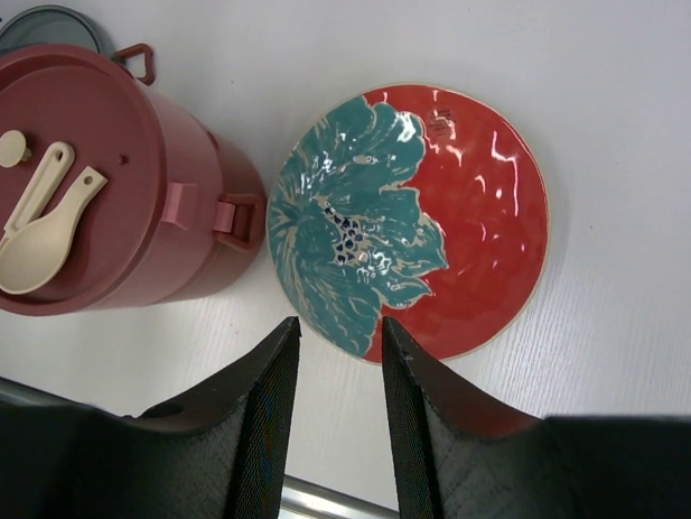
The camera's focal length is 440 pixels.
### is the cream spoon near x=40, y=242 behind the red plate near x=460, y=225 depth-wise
No.

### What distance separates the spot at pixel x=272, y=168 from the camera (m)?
0.381

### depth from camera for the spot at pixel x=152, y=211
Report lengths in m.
0.217

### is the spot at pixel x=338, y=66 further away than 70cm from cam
No.

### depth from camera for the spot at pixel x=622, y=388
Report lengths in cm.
32.0

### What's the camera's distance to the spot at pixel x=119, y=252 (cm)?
22.8

